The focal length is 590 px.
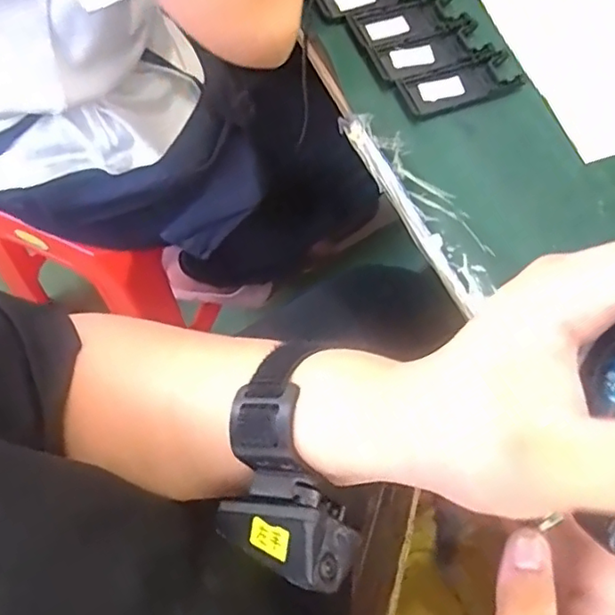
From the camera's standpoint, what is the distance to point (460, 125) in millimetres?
473

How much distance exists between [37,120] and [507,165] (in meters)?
0.405

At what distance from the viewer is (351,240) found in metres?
1.296

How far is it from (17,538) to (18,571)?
0.46 inches

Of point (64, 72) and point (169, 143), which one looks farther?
point (169, 143)

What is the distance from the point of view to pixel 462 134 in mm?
470

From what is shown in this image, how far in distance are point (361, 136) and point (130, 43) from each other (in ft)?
0.700

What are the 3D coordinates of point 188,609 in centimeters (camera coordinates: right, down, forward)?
(-6.3, 16.0, 31.2)

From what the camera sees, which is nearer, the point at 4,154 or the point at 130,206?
the point at 4,154

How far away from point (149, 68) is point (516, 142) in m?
0.353

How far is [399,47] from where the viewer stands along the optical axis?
0.501 m

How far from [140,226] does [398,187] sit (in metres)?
0.330

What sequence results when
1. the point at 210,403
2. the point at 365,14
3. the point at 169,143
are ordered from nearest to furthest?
the point at 210,403, the point at 365,14, the point at 169,143

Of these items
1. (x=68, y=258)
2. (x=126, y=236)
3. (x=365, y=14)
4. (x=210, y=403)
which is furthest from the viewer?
(x=68, y=258)

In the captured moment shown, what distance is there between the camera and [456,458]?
8.00 inches

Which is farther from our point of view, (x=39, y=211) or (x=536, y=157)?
(x=39, y=211)

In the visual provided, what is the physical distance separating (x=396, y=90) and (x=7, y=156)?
356 mm

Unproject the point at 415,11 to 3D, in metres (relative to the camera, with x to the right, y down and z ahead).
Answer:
(0.093, -0.257, 0.512)

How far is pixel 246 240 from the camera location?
0.757m

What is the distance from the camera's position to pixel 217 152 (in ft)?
2.021

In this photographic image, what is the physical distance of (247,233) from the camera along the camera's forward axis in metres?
0.739

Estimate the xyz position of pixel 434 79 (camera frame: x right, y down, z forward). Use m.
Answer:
(0.106, -0.189, 0.489)

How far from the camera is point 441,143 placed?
466 millimetres
